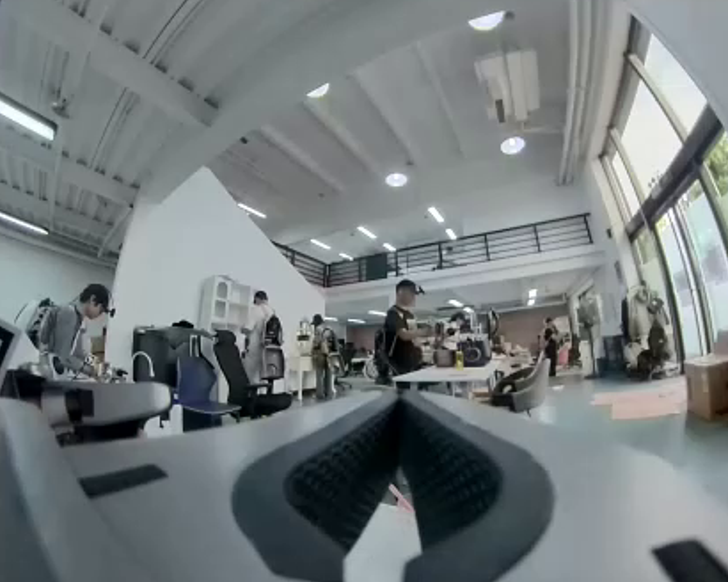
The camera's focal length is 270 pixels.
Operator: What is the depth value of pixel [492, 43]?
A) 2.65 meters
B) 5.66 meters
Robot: A
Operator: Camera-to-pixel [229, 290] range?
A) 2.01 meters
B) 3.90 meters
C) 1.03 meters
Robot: B
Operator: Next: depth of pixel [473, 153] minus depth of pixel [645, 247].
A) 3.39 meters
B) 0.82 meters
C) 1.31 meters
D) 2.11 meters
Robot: D
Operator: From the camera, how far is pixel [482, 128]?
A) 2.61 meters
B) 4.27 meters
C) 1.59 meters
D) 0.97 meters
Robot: B
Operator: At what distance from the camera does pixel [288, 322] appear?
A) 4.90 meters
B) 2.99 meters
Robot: A
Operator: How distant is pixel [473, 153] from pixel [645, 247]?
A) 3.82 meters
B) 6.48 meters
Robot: A
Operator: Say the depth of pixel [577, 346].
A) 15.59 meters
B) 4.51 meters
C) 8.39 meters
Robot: B
